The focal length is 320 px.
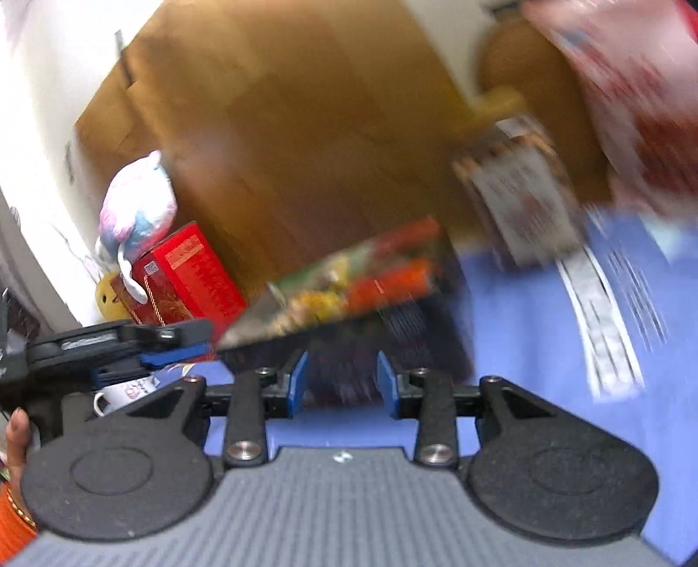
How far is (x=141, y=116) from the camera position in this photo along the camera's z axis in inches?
16.69

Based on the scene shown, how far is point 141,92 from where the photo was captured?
0.40 metres

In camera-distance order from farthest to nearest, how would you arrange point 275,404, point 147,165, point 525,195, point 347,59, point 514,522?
point 147,165 → point 347,59 → point 525,195 → point 275,404 → point 514,522

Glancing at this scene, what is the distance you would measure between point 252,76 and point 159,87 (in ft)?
0.61

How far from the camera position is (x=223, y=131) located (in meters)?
0.40

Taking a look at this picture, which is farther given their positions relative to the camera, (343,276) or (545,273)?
(343,276)

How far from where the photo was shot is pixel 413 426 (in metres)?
0.19

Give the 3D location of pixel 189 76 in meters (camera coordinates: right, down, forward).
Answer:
(-0.213, -0.288, 0.360)

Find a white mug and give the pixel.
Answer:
[127, 387]

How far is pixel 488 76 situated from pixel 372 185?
0.19 meters

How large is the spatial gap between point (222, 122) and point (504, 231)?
37.4cm

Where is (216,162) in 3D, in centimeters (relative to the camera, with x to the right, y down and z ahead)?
(-18.0, -17.2, 43.1)

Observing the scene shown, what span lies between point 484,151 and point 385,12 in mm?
188

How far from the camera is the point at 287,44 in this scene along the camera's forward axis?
301mm

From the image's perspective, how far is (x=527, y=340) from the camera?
0.631 feet

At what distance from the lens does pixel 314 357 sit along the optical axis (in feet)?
0.74

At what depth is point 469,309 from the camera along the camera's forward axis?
0.26 m

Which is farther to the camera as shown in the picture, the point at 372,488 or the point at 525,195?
the point at 525,195
